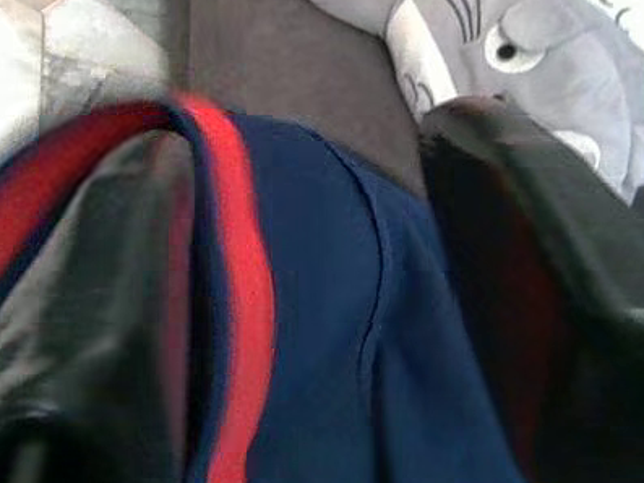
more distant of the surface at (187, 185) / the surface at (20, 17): The surface at (20, 17)
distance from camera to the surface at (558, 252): 66 mm
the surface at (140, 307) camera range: 61 mm
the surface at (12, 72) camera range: 955 mm
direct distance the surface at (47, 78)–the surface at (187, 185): 1024 mm
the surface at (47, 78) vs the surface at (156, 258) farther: The surface at (47, 78)
